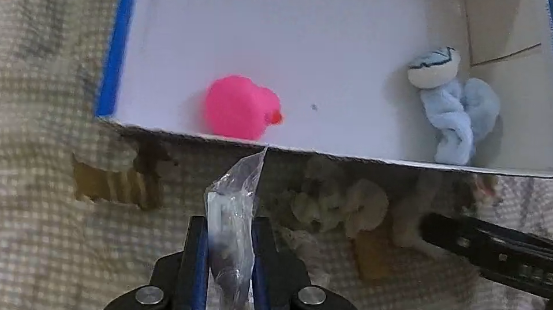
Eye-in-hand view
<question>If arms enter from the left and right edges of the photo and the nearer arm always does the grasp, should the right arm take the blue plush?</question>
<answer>yes</answer>
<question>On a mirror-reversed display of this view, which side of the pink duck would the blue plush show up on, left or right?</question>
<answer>left</answer>
